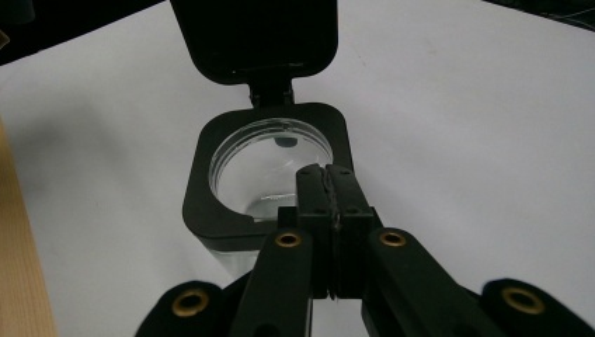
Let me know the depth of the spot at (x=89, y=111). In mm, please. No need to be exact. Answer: The spot at (x=89, y=111) sits about 302 millimetres away.
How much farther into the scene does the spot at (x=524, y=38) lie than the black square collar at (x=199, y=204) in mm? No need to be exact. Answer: The spot at (x=524, y=38) sits 184 millimetres further back.
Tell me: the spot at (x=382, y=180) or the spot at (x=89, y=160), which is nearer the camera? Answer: I'd say the spot at (x=382, y=180).
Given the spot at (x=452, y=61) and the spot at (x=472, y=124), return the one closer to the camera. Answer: the spot at (x=472, y=124)
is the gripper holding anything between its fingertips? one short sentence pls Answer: No, the fingertips look closed together with no object visible between them.
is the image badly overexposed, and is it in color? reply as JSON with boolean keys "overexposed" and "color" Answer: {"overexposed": false, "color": true}
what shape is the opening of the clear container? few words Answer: round, circular
